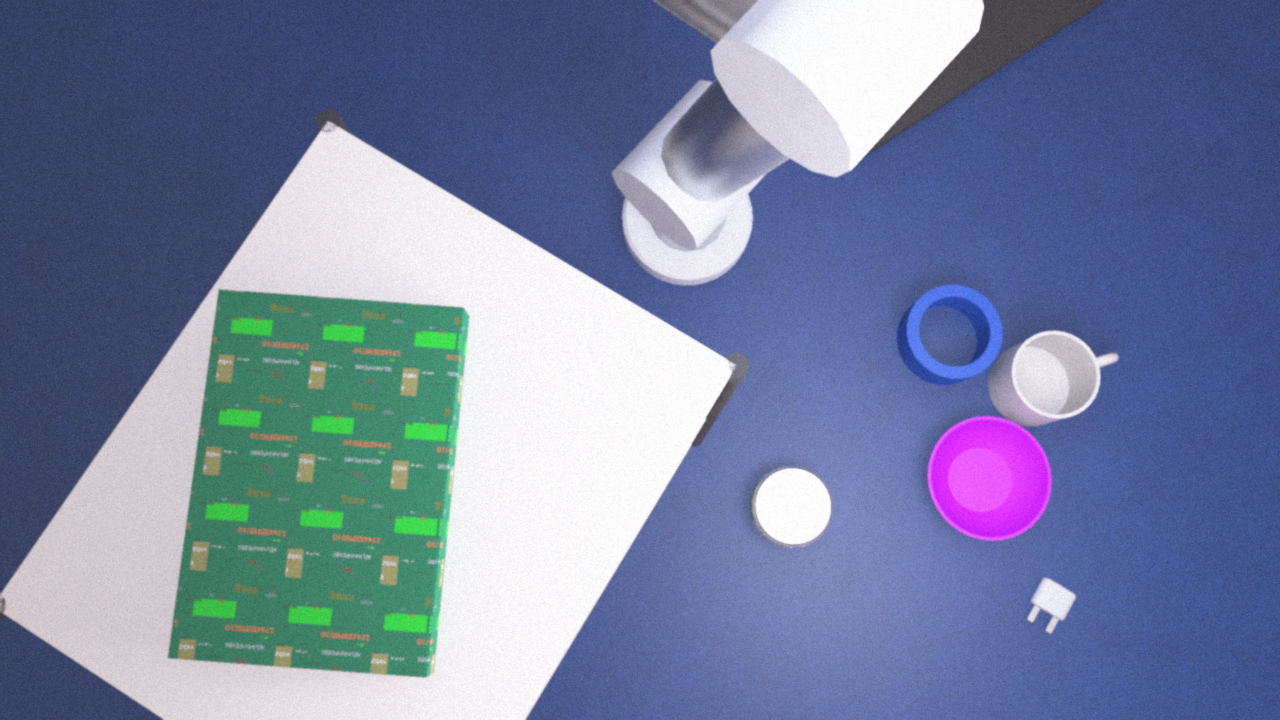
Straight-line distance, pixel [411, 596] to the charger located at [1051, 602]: 770 millimeters.
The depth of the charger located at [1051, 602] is 1185 millimeters.
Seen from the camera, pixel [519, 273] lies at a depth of 740 millimeters.
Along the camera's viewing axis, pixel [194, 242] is 1259 millimeters out.
